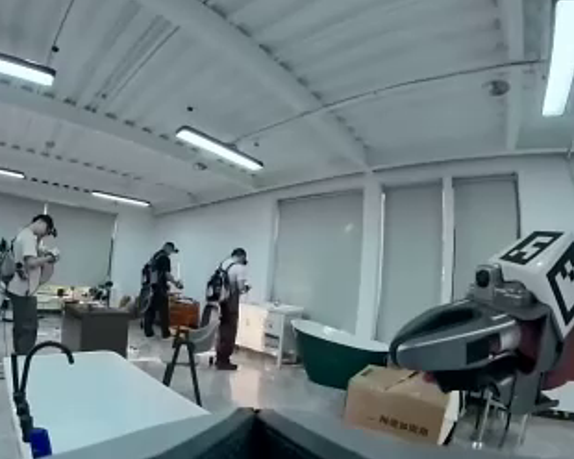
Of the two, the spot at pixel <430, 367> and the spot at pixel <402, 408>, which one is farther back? spot at pixel <402, 408>
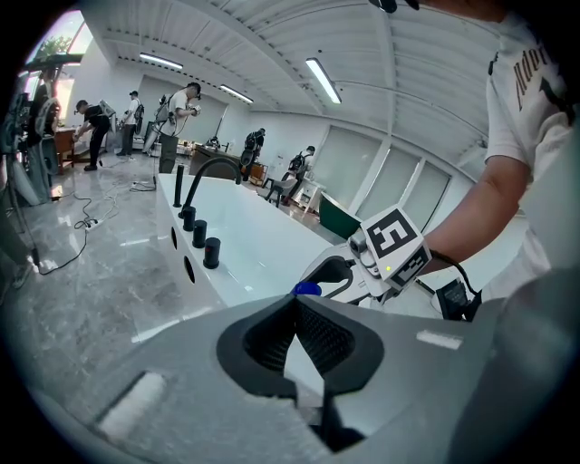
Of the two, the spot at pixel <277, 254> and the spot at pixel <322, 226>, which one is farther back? spot at pixel <322, 226>
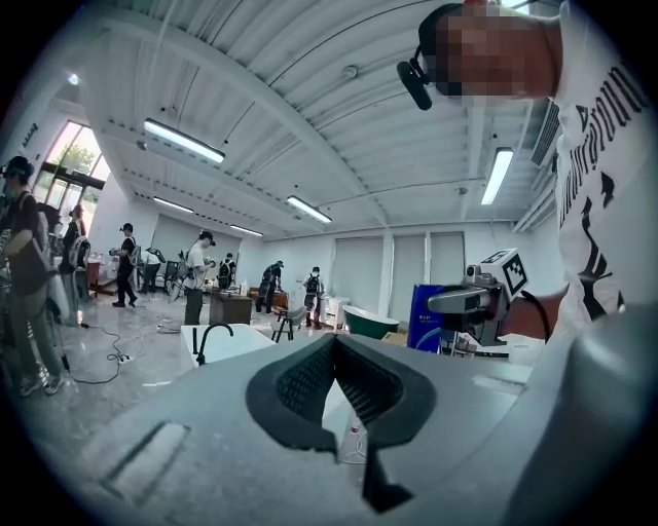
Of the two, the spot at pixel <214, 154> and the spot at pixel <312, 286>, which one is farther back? spot at pixel <312, 286>
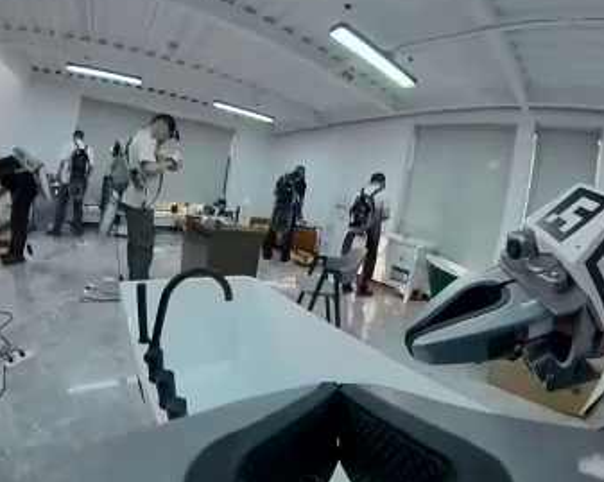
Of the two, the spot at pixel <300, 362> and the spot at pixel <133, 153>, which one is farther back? spot at pixel <133, 153>
